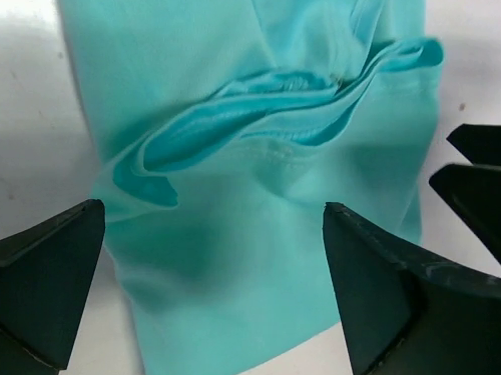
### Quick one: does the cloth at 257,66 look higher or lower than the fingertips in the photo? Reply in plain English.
In the photo, the cloth at 257,66 appears higher than the fingertips.

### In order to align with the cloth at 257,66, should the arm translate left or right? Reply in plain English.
With respect to the fingers, the cloth at 257,66 is located on the right.

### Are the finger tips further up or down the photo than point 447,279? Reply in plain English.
In the photo, the finger tips appear further up.

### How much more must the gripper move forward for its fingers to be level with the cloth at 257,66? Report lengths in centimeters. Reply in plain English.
The cloth at 257,66 lies ahead of the gripper tips, along the gripper axis, by 8.2 cm.

